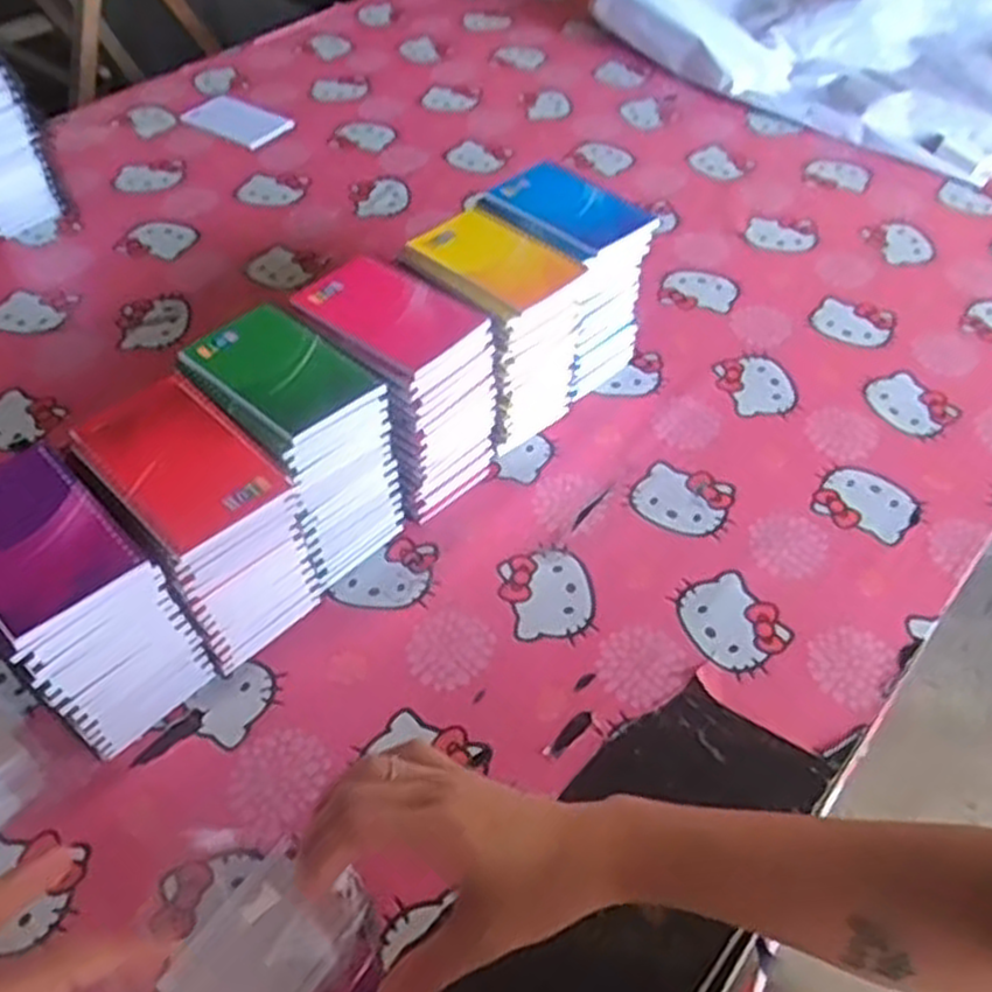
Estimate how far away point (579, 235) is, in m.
0.77
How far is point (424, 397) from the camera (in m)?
0.68
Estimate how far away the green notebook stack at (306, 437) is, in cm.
67.9
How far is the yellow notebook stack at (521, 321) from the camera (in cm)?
77.2
